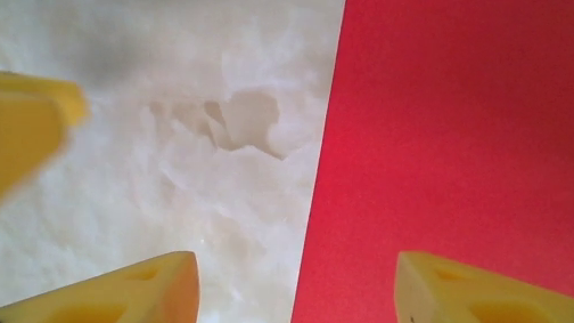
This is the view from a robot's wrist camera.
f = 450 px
<question>Checking alignment with the red paper at (491, 143): does the arm go left or right?</question>
<answer>Right</answer>
<question>fingertips to the red paper at (491, 143), forward component along the gripper's pointing direction only?</question>
<answer>1.9 inches</answer>
